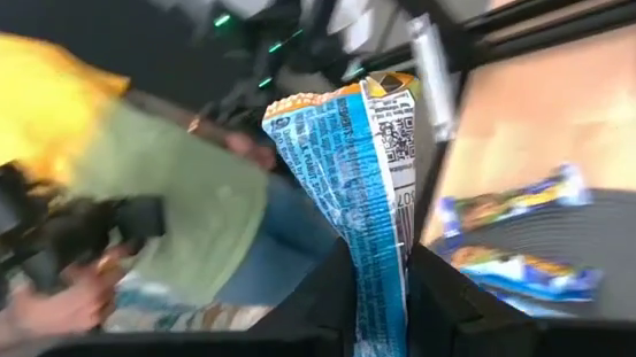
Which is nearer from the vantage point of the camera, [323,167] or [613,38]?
[323,167]

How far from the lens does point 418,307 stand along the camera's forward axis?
74mm

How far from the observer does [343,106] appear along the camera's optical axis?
9.2cm

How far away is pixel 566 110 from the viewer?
1.198ft

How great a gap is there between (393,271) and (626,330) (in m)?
0.05

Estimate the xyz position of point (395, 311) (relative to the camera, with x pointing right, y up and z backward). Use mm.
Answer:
(19, -33, -90)

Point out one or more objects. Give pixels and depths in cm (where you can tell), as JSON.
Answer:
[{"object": "person", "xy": [183, 222]}, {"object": "wrapper", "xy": [380, 307], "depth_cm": 9.0}, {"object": "blue granola bar", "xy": [360, 175], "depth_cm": 8.9}]

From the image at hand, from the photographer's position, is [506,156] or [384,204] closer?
[384,204]

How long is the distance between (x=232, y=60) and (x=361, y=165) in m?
0.54

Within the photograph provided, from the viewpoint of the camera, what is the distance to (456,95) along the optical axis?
49.8 centimetres

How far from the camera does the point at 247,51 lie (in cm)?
58.4

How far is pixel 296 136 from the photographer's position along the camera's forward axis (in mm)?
96

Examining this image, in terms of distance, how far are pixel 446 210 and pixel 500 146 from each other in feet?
0.32

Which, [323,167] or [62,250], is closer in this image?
[323,167]

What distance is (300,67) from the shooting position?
644 mm

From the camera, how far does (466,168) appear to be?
1.420 ft

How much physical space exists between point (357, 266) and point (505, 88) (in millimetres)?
434

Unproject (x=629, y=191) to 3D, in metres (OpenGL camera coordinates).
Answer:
(0.249, -0.010, -0.283)
